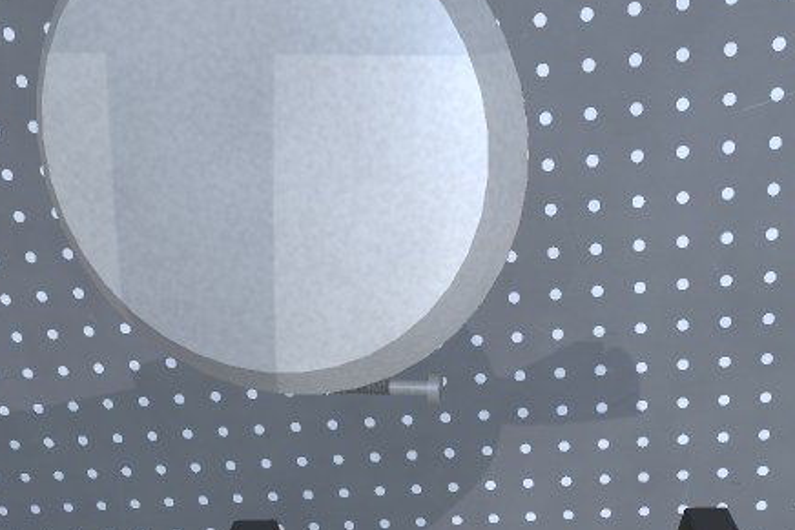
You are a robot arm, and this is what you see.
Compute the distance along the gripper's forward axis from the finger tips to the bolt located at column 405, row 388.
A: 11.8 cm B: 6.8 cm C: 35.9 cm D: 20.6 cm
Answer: B
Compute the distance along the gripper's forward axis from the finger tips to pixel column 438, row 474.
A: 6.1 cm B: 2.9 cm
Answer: A
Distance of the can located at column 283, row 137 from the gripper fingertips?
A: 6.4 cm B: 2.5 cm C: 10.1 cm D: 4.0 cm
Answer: C
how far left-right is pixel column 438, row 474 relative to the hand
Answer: left: 1.4 cm
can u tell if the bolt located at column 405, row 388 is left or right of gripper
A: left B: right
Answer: A
